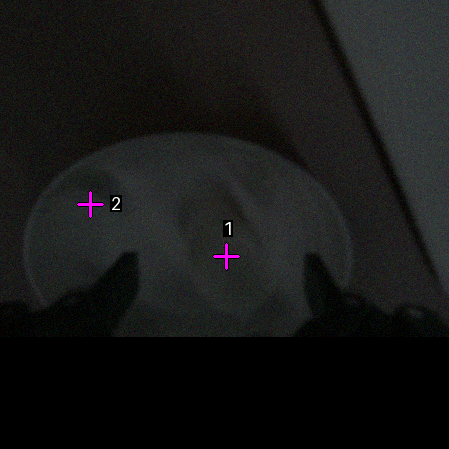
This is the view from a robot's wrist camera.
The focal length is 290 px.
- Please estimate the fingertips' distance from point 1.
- 10 millimeters
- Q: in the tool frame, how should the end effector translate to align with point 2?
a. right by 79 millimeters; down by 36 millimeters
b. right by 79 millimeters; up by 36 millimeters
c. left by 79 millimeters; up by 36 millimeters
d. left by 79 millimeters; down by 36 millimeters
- c. left by 79 millimeters; up by 36 millimeters
